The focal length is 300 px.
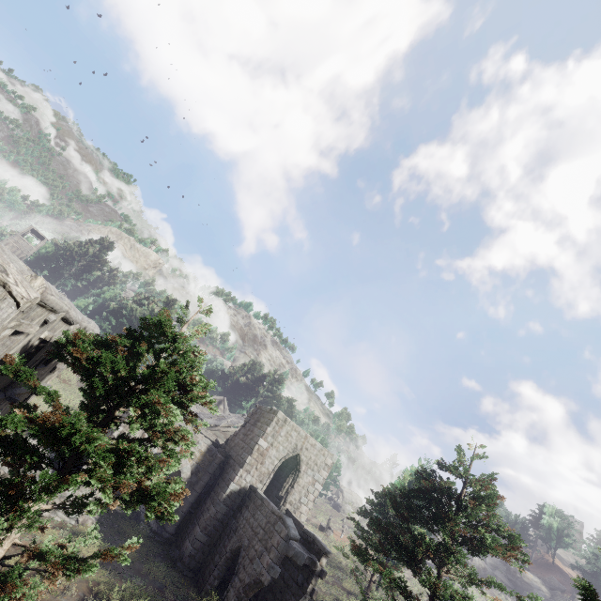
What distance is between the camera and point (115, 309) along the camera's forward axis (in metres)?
45.5

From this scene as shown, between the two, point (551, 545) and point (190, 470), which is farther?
point (551, 545)

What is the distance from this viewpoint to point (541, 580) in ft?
183

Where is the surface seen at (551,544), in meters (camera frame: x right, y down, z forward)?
(54.96, 53.32, 65.75)

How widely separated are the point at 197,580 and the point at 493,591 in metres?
60.7

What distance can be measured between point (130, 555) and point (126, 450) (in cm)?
1322

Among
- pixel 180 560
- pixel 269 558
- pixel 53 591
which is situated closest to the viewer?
pixel 53 591

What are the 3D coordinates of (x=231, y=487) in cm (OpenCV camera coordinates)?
(-423, 1149, 1844)

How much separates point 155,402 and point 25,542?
1229cm

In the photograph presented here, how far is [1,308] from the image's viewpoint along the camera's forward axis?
5.87 metres

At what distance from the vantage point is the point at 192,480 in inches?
779

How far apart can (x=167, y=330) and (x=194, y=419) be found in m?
2.78

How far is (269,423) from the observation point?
2047 cm

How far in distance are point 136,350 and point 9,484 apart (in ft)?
11.8

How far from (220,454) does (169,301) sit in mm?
31088

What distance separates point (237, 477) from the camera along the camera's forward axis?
1866 centimetres

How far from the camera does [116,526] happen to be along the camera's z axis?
1730 centimetres

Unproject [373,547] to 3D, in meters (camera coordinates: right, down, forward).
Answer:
(3.17, 10.75, 13.10)

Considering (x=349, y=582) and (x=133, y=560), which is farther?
(x=349, y=582)

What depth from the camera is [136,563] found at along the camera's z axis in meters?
15.0

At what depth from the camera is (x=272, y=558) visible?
13445 millimetres

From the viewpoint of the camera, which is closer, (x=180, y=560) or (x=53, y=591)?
(x=53, y=591)

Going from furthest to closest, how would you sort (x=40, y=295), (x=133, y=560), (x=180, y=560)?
(x=180, y=560) > (x=133, y=560) > (x=40, y=295)
